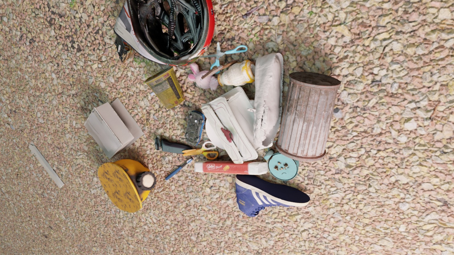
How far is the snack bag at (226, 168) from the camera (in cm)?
101.5
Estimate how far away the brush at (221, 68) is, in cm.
86.2
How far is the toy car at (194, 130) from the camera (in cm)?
103.9
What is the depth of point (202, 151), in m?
1.064
